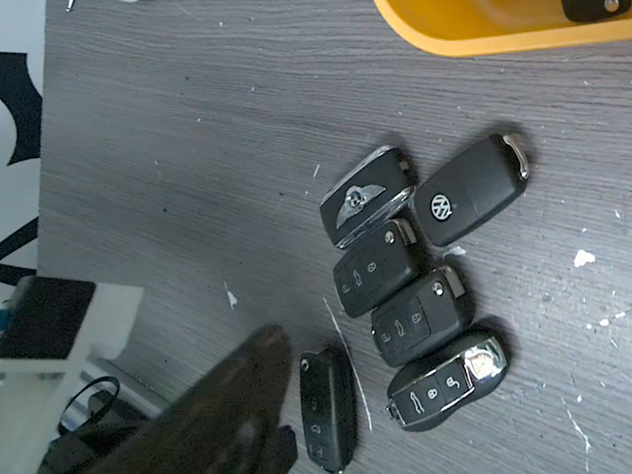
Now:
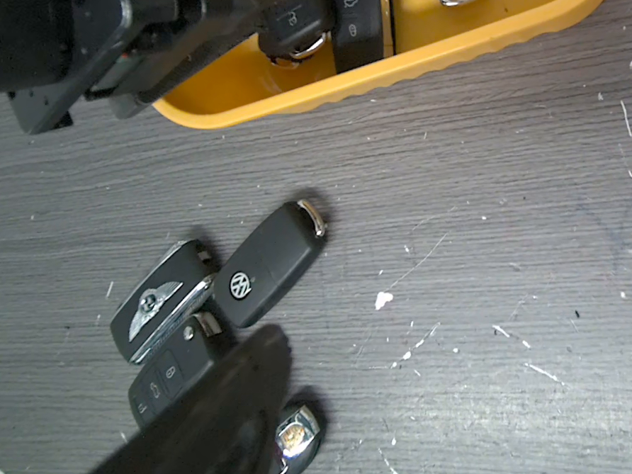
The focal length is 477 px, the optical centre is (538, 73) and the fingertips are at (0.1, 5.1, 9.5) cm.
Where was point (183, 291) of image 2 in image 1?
[385, 196]
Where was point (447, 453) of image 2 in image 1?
out of view
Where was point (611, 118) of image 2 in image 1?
out of view
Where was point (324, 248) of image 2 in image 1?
[525, 189]
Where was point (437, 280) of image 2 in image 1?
out of view
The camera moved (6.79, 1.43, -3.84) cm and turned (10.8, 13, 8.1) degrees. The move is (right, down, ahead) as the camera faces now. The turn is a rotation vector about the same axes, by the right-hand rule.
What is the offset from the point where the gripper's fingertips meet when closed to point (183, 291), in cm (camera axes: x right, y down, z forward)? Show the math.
Same point in image 1: (385, 196)
Lens distortion: small
With the camera's turn undone = (385, 196) rotated by (-10.8, -13, -8.1) degrees = (266, 352)
Parallax in x = 266 - 183 = 83 px
Pixels from centre = 266 - 538 = -272 px
Depth = (focal length * move right - pixels from centre * move ahead) / parallax = (477 * 6.79 - (-272) * (-3.84)) / 83 = (3238.83 - 1044.48) / 83 = 2194.35 / 83 = 26.4 cm
Right of the camera ~ -19.6 cm
Down from the camera ~ 11.3 cm
Offset = (right, down, depth) - fingertips = (-19.6, 11.3, 26.4) - (0.1, 5.1, 9.5) = (-19.7, 6.2, 16.9) cm
Between the fingers? no
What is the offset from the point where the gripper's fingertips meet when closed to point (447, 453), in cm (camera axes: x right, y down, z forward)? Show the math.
Same point in image 1: out of view, so can't triangulate
Estimated depth ~ 23.3 cm
Right of the camera ~ -4.4 cm
Down from the camera ~ 17.3 cm
Offset = (right, down, depth) - fingertips = (-4.4, 17.3, 23.3) - (0.1, 5.1, 9.5) = (-4.5, 12.2, 13.8) cm
Between the fingers? no
